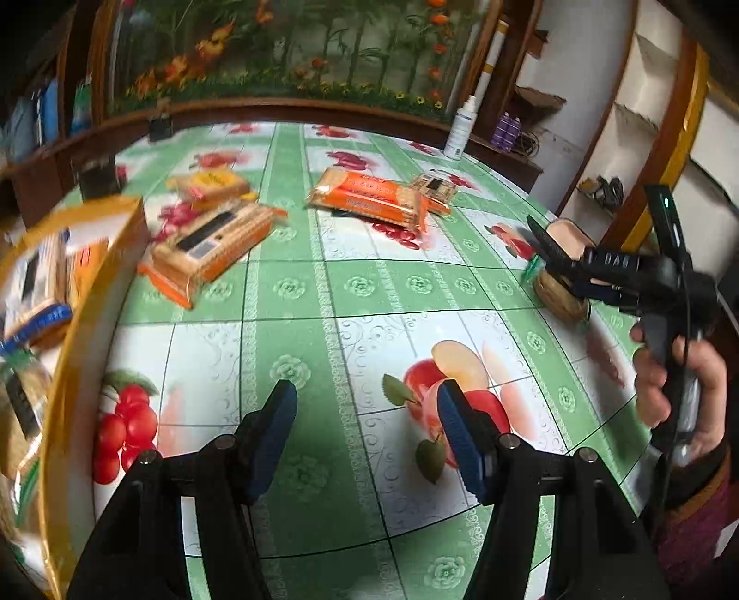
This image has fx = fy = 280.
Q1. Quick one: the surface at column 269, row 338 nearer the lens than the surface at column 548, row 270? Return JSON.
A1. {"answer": true}

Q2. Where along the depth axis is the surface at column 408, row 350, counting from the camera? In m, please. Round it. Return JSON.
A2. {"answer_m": 0.18}

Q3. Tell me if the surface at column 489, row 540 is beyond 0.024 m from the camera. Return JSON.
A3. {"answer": true}

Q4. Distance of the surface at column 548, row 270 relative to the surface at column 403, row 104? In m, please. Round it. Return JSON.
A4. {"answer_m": 1.31}

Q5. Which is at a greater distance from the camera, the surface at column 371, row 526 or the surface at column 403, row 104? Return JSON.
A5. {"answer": "surface at column 403, row 104"}

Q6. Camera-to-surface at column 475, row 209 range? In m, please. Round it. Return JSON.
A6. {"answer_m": 0.39}

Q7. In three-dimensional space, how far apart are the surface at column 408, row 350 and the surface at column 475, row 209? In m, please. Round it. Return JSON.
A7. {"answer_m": 0.31}

